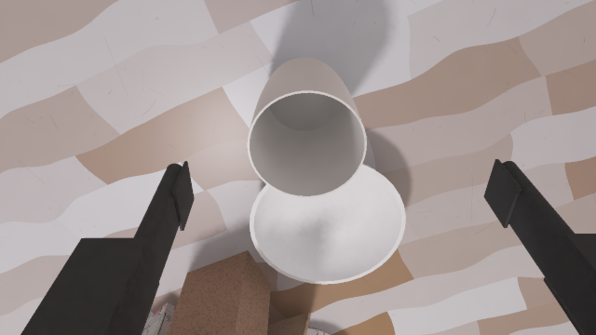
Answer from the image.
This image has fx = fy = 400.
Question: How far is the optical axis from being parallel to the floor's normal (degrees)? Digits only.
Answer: 29

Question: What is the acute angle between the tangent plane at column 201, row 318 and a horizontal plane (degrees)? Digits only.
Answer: 90

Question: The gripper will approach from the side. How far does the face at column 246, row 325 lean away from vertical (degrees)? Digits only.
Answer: 0

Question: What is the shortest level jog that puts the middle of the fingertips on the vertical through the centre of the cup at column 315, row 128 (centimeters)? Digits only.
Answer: 2.3

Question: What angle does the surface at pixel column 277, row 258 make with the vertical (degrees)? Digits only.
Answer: 24

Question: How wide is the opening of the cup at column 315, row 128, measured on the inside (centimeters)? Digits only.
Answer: 5.7

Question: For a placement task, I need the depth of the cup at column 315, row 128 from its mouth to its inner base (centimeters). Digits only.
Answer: 7.5

